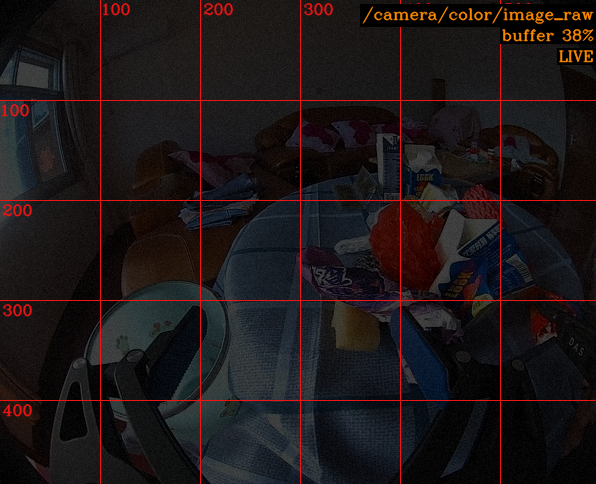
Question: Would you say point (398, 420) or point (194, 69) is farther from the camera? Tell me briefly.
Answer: Looks like point (194, 69).

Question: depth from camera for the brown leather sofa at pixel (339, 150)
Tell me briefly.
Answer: Close to 2.095 metres.

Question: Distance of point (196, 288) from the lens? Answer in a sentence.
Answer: I'd estimate 0.288 metres.

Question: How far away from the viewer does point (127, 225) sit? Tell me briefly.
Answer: 2.165 metres.

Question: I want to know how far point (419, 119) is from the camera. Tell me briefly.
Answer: 3.150 metres, roughly.

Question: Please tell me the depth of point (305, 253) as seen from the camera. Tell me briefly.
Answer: Somewhere near 0.176 metres.

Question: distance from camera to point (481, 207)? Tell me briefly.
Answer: Close to 0.168 metres.

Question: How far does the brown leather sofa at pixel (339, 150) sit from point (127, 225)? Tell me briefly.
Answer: Approximately 2.520 metres.

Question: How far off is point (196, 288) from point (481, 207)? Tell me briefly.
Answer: About 0.351 metres apart.

